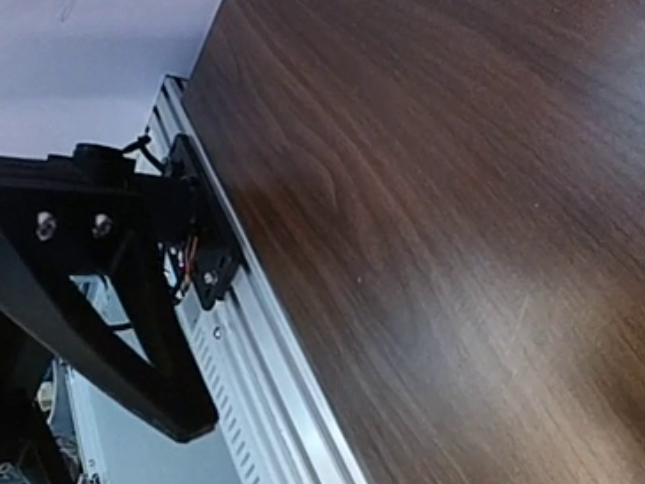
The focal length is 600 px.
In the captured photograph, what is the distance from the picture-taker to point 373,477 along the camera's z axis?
32.8cm

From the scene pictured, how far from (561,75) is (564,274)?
9.2 cm

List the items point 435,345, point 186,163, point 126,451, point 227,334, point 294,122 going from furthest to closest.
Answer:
1. point 126,451
2. point 186,163
3. point 227,334
4. point 294,122
5. point 435,345

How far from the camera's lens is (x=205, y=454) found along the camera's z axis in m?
0.496

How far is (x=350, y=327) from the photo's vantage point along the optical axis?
1.186ft

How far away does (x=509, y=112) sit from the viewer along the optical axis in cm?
28.1

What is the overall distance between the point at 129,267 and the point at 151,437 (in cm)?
50.6

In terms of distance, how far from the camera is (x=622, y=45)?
23.0cm

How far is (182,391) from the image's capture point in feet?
0.447

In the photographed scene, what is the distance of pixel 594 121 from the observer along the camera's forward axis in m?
0.241

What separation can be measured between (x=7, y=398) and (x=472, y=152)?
0.786ft

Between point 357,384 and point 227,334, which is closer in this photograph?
point 357,384

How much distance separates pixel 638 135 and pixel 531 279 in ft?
0.267

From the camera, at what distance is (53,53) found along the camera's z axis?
1.953 feet

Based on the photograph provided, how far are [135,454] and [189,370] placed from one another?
0.576 m

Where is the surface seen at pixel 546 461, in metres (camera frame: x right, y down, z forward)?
(0.100, 0.095, 0.239)

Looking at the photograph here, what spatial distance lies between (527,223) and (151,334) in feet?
0.604

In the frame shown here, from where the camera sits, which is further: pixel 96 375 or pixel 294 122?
pixel 294 122

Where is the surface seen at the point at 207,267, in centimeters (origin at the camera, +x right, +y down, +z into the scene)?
(-9.9, 2.2, 51.0)

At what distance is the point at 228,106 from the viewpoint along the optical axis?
536 millimetres

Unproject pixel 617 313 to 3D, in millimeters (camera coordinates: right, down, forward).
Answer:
(120, 27, 223)

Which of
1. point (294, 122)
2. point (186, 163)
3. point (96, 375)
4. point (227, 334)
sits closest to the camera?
point (96, 375)

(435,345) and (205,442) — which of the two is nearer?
(435,345)
